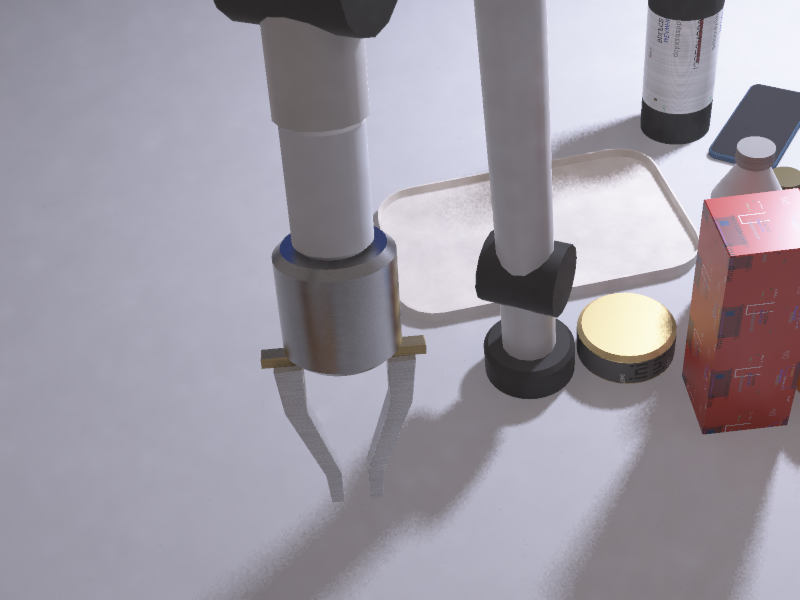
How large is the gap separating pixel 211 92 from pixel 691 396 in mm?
758

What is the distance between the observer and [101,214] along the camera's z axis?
111.9 centimetres

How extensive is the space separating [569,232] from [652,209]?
0.299ft

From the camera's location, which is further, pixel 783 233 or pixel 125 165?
pixel 125 165

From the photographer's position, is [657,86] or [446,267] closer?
[446,267]

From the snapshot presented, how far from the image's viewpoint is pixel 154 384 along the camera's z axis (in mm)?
917

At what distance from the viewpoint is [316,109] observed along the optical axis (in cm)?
43.4

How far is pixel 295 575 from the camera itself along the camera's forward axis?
754 mm

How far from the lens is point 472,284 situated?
961 mm

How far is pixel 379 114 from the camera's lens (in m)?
1.202

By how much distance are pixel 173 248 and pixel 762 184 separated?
598 millimetres

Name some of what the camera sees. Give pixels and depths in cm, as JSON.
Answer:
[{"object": "phone", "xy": [761, 120], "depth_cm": 109.1}, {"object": "box", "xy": [745, 312], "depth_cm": 70.9}]

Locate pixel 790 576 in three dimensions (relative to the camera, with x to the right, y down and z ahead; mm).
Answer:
(280, 198, 707)

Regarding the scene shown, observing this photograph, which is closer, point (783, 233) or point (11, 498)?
point (783, 233)

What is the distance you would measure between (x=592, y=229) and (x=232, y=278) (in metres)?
0.371

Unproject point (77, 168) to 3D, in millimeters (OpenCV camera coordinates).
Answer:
(-390, -159, 1192)

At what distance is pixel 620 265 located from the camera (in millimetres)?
956

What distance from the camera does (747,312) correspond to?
70.9 centimetres
